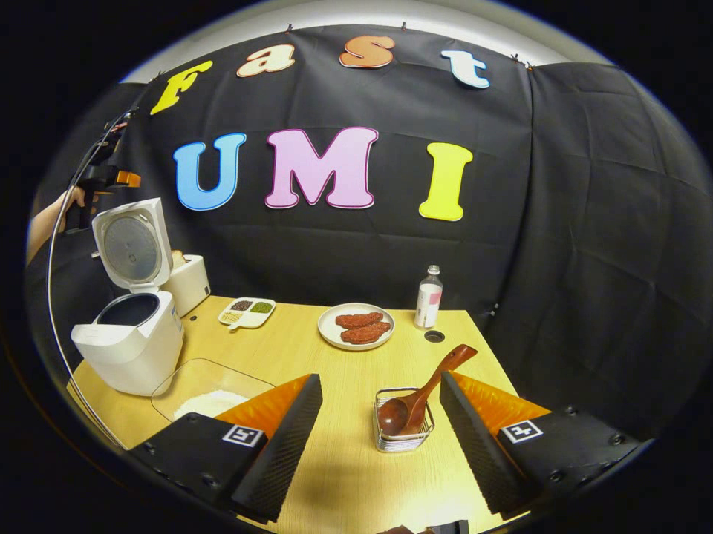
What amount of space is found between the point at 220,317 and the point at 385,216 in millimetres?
615

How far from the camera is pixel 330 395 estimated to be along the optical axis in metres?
0.381

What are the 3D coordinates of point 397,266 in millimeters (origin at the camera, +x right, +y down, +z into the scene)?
(140, -2, 799)

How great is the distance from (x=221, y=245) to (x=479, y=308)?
1.041 m

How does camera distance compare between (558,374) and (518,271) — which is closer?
(558,374)

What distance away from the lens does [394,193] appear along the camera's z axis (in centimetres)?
71.7

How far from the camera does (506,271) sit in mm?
822

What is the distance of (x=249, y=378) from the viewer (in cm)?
30.0

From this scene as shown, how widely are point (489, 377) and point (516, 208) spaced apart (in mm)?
713

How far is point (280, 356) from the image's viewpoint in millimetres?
488

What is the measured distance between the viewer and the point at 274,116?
1.993 ft

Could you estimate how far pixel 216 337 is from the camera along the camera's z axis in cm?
52.2

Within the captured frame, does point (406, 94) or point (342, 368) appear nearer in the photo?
point (342, 368)

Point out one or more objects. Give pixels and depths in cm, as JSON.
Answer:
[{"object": "holder", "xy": [405, 432], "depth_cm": 23.1}, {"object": "spoon", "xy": [422, 394], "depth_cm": 26.2}]

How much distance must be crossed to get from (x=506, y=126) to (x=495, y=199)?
0.364m

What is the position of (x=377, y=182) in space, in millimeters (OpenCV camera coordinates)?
(62, -301, 704)

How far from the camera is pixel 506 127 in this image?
2.044 feet

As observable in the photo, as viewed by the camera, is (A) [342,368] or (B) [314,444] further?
(A) [342,368]
